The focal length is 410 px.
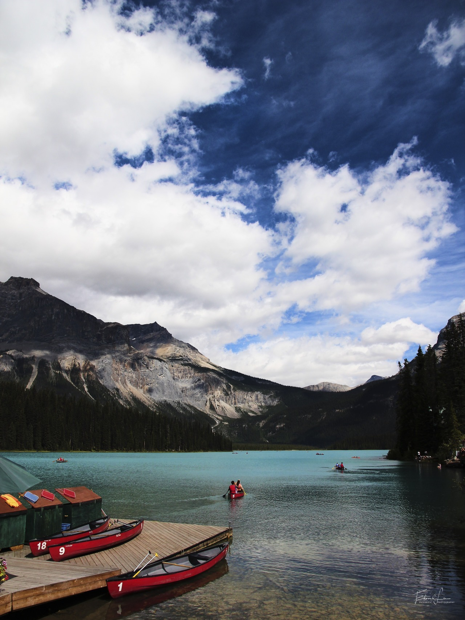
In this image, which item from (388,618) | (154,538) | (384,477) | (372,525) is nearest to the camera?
(388,618)

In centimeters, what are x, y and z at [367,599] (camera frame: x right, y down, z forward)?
(643, 1377, 1973)

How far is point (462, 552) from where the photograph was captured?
27500mm

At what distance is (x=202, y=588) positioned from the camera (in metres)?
21.1

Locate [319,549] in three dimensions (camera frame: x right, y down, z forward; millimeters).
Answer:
(6004, 16546, 28594)

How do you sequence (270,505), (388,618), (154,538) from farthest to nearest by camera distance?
(270,505), (154,538), (388,618)

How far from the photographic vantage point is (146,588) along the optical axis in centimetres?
2038

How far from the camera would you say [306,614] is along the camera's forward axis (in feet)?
59.3

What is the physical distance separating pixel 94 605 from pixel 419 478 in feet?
215

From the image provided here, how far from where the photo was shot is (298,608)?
18.6 m

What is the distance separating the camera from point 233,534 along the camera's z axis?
108 feet

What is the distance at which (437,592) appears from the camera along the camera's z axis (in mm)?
20609

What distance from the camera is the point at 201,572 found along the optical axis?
23.1 m

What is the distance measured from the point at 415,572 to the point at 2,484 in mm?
24006

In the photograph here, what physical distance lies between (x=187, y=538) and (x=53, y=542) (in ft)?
29.0

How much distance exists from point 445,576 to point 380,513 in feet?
66.9

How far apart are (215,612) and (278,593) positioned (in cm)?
380

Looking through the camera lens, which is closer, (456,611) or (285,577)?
(456,611)

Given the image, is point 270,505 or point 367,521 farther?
point 270,505

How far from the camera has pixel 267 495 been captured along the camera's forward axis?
56406mm

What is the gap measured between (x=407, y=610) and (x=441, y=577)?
18.8 ft

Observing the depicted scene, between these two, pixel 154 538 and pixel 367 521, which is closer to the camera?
pixel 154 538

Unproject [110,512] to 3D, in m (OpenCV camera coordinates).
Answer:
(-11.52, 19.16, 39.16)
